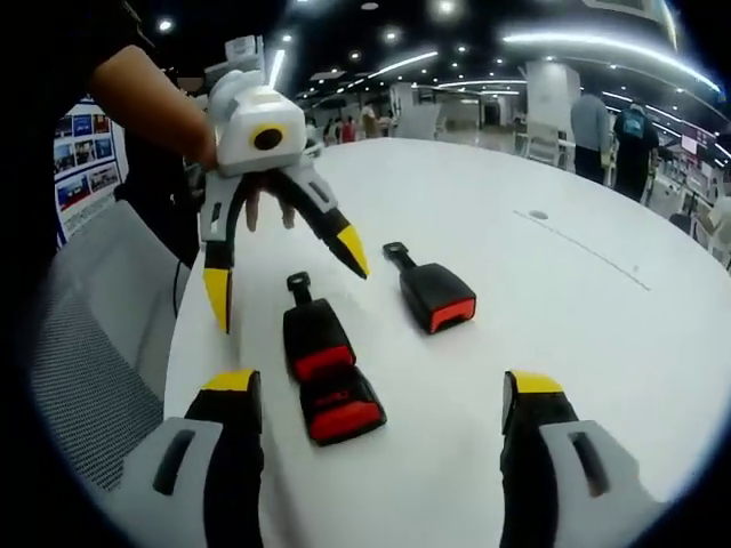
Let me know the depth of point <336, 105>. Around 17.2 feet
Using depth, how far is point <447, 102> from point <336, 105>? Around 9.3 feet
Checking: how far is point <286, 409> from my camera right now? Around 0.5 feet
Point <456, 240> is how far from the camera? Around 1.1 feet
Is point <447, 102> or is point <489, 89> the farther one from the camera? Point <447, 102>
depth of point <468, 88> Around 13.5 feet
